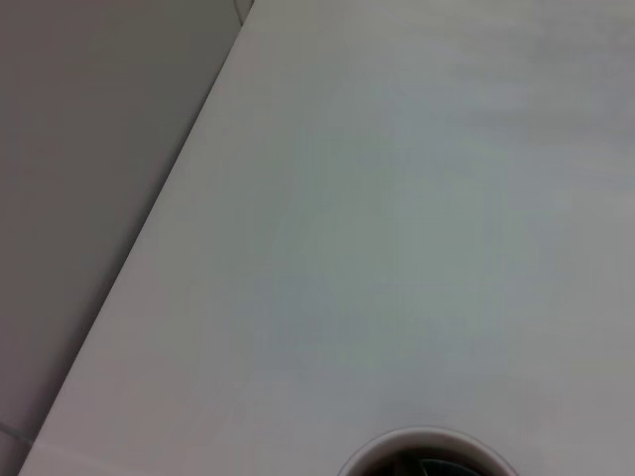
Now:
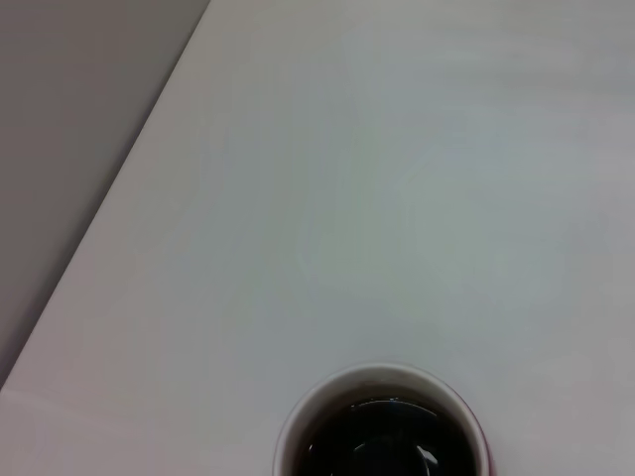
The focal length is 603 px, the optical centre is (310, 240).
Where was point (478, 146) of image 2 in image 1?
[500, 195]
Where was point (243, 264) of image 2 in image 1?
[270, 314]
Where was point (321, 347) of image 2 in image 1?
[351, 400]
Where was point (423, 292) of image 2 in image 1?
[451, 343]
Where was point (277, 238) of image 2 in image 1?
[303, 287]
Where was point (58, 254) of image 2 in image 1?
[85, 304]
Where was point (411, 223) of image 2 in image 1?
[436, 273]
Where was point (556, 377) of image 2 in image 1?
[588, 431]
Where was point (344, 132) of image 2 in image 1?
[366, 180]
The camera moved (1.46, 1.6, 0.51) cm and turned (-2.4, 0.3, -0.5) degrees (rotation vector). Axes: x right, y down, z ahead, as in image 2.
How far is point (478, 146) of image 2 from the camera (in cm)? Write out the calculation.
In image 1: (500, 195)
Lens distortion: small
Corrected for the turn = (500, 195) rotated by (2.4, -0.3, 0.5) degrees = (498, 171)
Parallax in y = 171 - 146 = 25 px
Pixels from centre = 171 - 240 = -69 px
Depth = (focal length * move down - pixels from centre * move ahead) / parallax = (603 * 1.6 - (-69) * 0.51) / 25 = (964.8 - (-35.19)) / 25 = 999.99 / 25 = 40.0 cm
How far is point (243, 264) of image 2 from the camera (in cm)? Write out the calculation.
In image 1: (270, 314)
Lens distortion: small
Corrected for the turn = (270, 314) rotated by (2.4, -0.3, 0.5) degrees = (266, 288)
Parallax in y = 288 - 264 = 24 px
Pixels from centre = 288 - 240 = 48 px
Depth = (focal length * move down - pixels from centre * move ahead) / parallax = (603 * 1.6 - 48 * 0.51) / 24 = (964.8 - 24.48) / 24 = 940.32 / 24 = 39.2 cm
